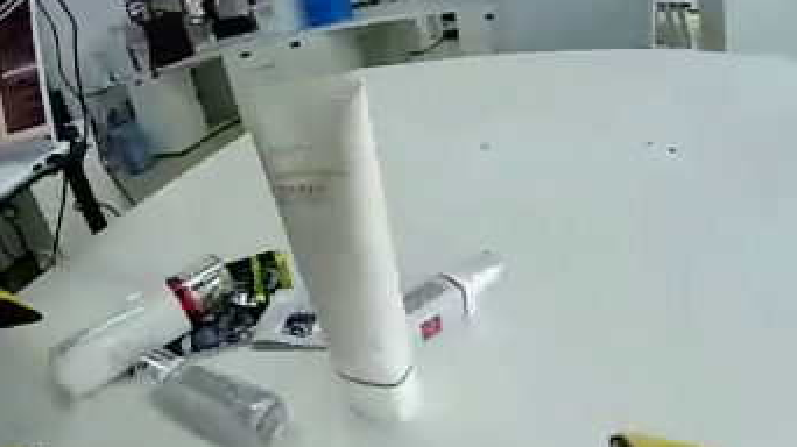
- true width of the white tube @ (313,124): 0.045 m.
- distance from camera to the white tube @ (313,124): 0.192 m.
